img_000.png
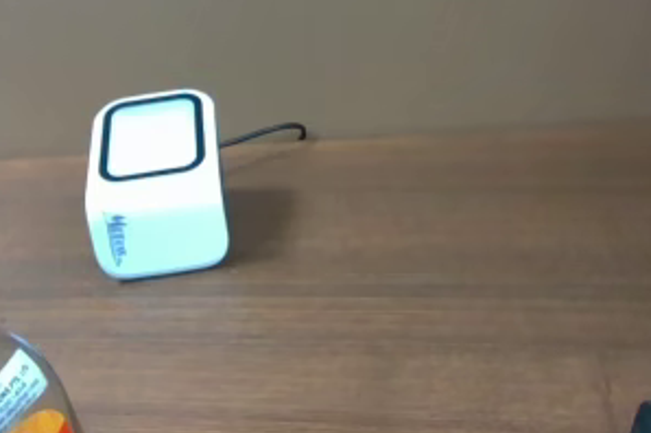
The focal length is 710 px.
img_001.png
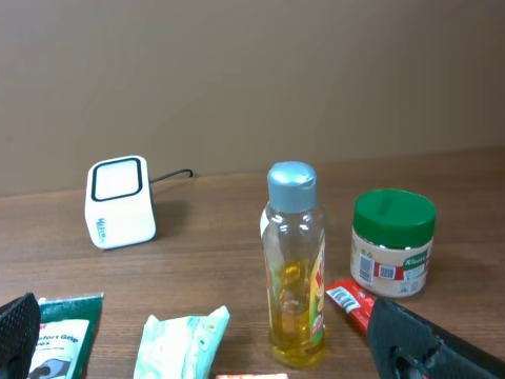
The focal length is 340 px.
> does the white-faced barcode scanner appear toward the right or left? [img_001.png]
left
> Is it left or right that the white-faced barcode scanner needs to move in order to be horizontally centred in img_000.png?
right
